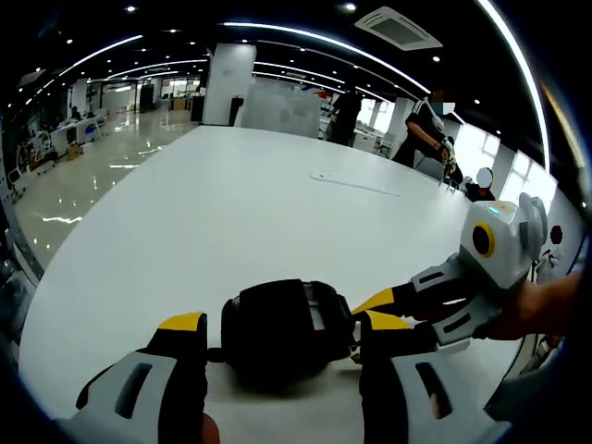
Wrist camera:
Looking at this photo, is point (146, 123) or the black tape measure located at (288, 328) farther from where the picture was taken? Use a full sentence.
Answer:
Between point (146, 123) and the black tape measure located at (288, 328), the greater distance from the camera belongs to point (146, 123).
Relative to the camera, is point (452, 269) nearer than point (270, 176)?
Answer:
yep
I need to know: is point (388, 240) over 0.14 meters from the camera?
Answer:
yep
